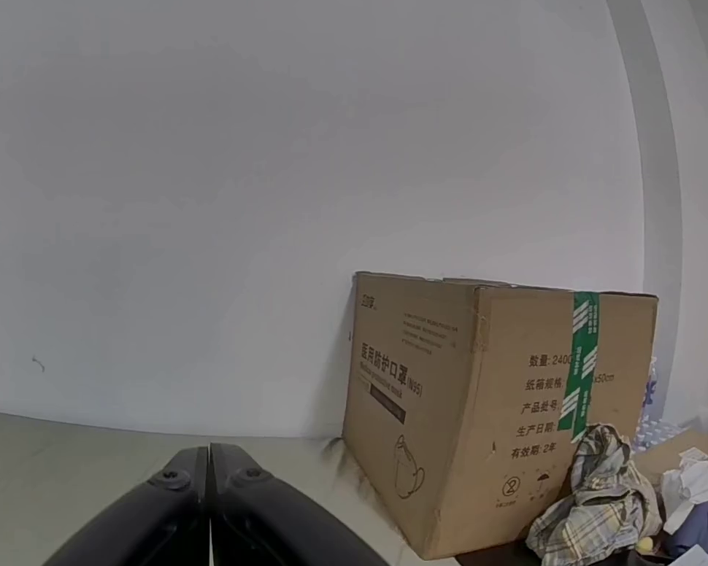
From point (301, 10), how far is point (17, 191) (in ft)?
3.438

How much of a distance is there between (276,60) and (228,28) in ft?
0.593

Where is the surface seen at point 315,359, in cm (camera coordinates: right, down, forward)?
(-10.6, 22.1, 119.8)

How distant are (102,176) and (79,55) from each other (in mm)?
411

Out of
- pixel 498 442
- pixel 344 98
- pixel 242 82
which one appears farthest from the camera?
pixel 344 98

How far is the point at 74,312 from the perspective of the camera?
3.159 feet

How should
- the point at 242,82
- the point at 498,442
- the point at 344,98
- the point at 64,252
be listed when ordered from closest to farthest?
the point at 498,442, the point at 64,252, the point at 242,82, the point at 344,98

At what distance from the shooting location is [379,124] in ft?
4.018

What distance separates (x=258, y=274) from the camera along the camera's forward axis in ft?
3.707

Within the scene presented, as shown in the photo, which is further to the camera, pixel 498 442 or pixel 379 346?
pixel 379 346

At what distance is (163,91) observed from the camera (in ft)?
3.326

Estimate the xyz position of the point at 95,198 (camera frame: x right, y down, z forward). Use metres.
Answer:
(-0.702, -0.241, 0.968)

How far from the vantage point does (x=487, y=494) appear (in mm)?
687

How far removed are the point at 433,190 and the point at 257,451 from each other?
36.31 inches

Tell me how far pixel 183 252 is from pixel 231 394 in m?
0.430

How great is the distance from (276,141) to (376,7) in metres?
0.615

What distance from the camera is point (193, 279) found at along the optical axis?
107.2 centimetres

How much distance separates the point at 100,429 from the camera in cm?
96.0

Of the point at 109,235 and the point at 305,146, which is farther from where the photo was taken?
the point at 305,146

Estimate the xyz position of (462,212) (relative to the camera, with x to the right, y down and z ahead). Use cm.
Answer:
(35.7, -21.9, 132.8)

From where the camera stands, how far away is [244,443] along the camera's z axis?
42.38 inches

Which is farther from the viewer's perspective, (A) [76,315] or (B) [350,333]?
(B) [350,333]

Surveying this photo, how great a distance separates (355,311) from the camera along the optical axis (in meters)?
1.215
